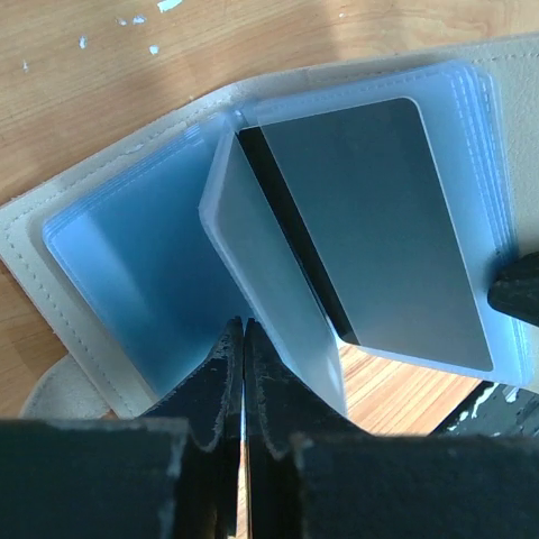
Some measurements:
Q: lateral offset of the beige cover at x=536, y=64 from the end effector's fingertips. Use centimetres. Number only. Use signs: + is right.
5
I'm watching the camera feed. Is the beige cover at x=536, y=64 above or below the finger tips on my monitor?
above
